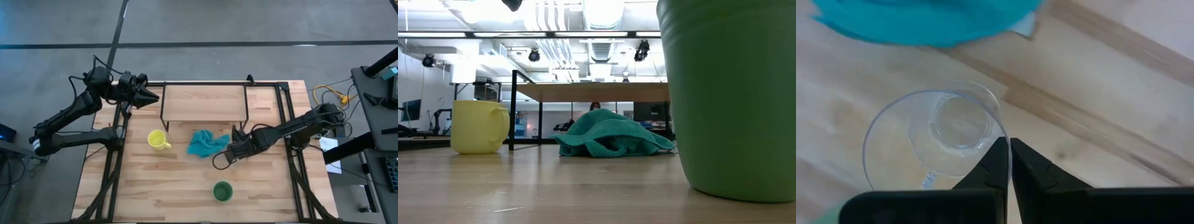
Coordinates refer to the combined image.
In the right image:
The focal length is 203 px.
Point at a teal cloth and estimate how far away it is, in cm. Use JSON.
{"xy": [927, 22], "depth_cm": 14.8}
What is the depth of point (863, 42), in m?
0.193
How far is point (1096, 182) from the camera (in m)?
0.189
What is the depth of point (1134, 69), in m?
0.168
